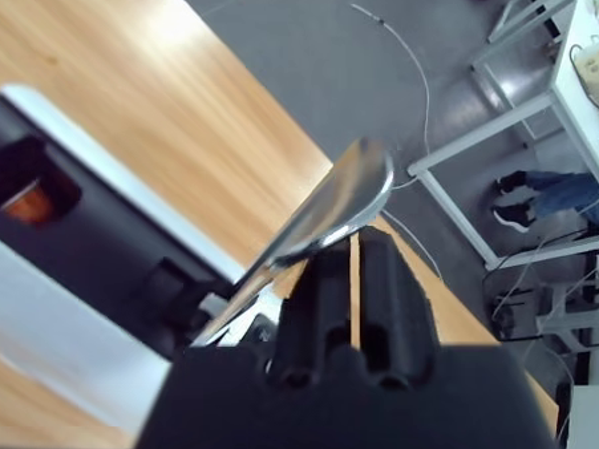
the spot at [430, 210] z-depth: 1.93 meters
the spot at [284, 15] range from camera: 1.76 meters
the spot at [84, 279] z distance from camera: 0.19 meters
the spot at [31, 238] depth (from camera): 0.18 meters
camera distance difference the spot at [494, 299] vs the spot at [101, 399]: 1.75 meters
